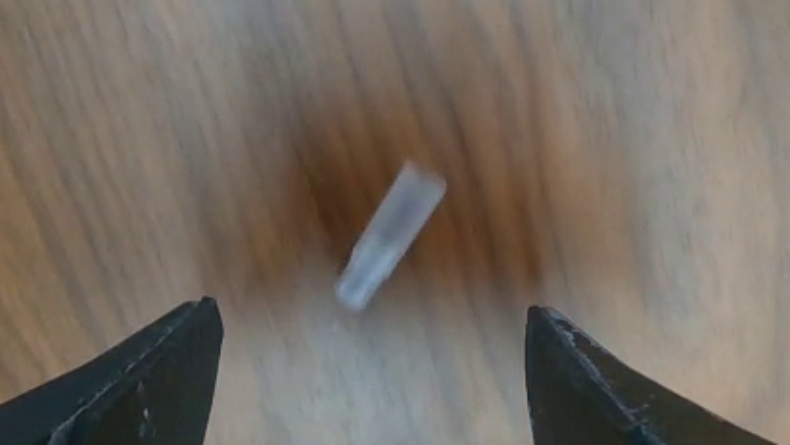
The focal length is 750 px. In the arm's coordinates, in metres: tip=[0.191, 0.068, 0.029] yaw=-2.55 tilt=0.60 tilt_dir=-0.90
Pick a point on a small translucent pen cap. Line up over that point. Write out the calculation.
Small translucent pen cap: pixel (417, 190)
Going straight down, the gripper lands at: (376, 293)
Error right in the picture ≈ 0.008 m
Error up in the picture ≈ 0.023 m
Picture right, in the arm's axes = (cos(yaw), sin(yaw)) = (cos(-2.55), sin(-2.55)) = (-0.830, -0.558)
Picture up, in the arm's axes = (-sin(yaw), cos(yaw)) = (0.558, -0.830)
Move = error right · picture right + error up · picture up = 0.008 · (-0.830, -0.558) + 0.023 · (0.558, -0.830) = (0.006, -0.024) m
Target = tip + move = (0.191, 0.068) + (0.006, -0.024) = (0.197, 0.044) m
Length of the move = √(0.006² + (-0.024)²) = 0.025 m
Already lined up (within 0.02 m)? 0.025 ≥ 0.02, so no
